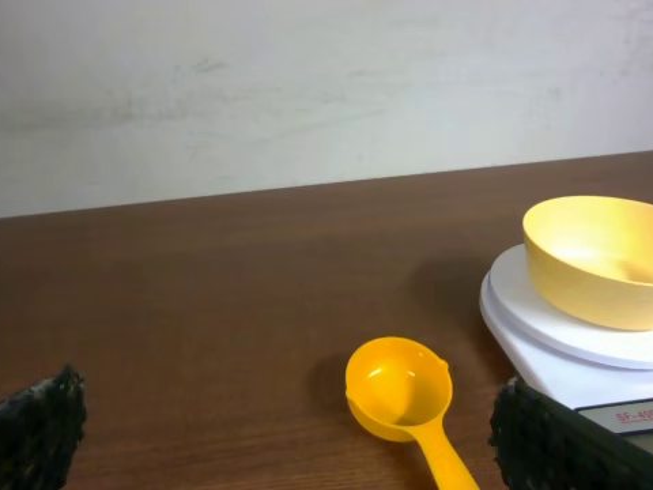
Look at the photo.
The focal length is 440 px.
Query: Suppose a robot must pull the pale-yellow bowl located at [629, 260], not push it, so it lines up with the image centre. Which side of the pale-yellow bowl located at [629, 260] should the gripper hold, left or right?
Result: left
Query: If this photo were printed mirror-reversed across a two-page spread, which page would the pale-yellow bowl located at [629, 260] be on, right or left?
Result: left
Query: Which side should I shove the white scale located at [641, 380] from, left or right, so it slides out of the frame across the more distant side edge?
Result: right
